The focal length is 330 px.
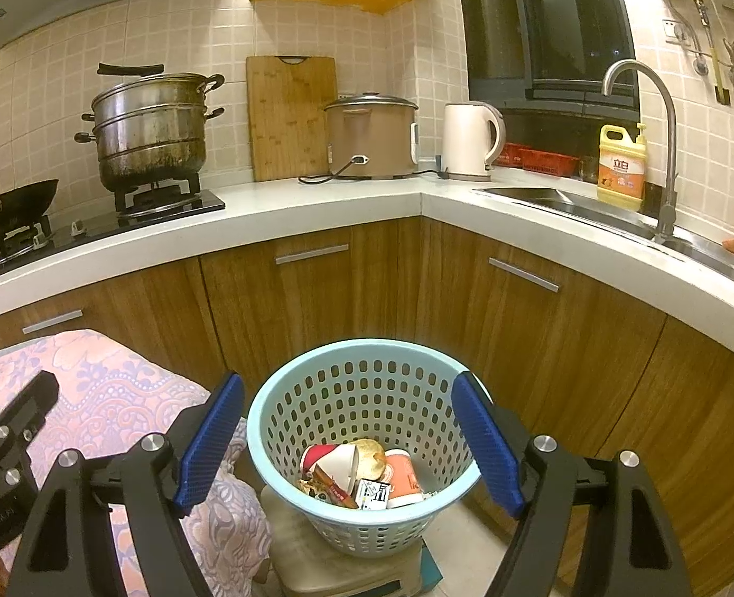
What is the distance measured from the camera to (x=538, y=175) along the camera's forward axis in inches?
35.31

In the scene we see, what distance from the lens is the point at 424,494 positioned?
1.321 feet

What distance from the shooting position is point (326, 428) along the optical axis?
46.4 cm

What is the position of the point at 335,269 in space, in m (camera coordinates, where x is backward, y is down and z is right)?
(-0.619, -0.055, -0.060)

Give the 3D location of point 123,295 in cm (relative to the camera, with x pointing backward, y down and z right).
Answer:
(-42.0, -0.4, -39.2)

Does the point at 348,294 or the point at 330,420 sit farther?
the point at 348,294

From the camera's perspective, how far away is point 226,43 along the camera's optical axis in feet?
2.42

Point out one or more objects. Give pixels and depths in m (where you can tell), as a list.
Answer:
- rice cooker (373, 137): 0.776 m
- steamer pot (151, 126): 0.489 m
- white L-shaped counter (342, 205): 0.561 m
- kettle (471, 139): 0.813 m
- low beige stool (347, 581)
- wok (9, 211)

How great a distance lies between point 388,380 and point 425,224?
35.6cm

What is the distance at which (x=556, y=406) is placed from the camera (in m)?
0.47

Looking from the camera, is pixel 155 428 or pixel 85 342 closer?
pixel 155 428

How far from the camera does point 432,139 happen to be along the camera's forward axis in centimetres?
105.9

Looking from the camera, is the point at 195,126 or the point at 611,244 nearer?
the point at 611,244

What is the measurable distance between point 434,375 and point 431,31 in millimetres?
1176

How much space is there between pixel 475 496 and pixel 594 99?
120.1 centimetres

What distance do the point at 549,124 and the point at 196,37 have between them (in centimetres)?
119.9

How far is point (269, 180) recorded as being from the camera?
38.16 inches

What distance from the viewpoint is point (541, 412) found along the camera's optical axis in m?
0.50
